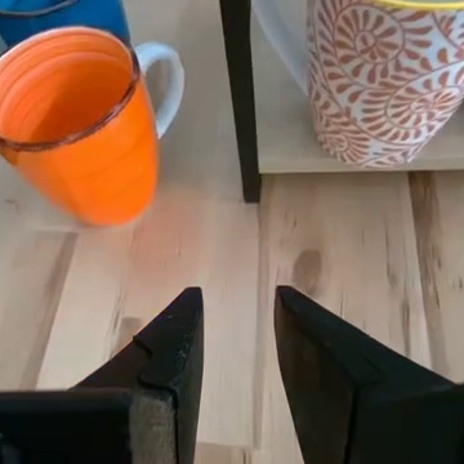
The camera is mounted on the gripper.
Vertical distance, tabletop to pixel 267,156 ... 4.6 centimetres
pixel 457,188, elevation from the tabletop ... 0.0 centimetres
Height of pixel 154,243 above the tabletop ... 0.0 centimetres
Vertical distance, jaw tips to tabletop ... 14.3 centimetres
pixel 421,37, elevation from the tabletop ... 13.8 centimetres
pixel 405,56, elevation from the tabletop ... 12.9 centimetres
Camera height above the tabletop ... 24.8 centimetres
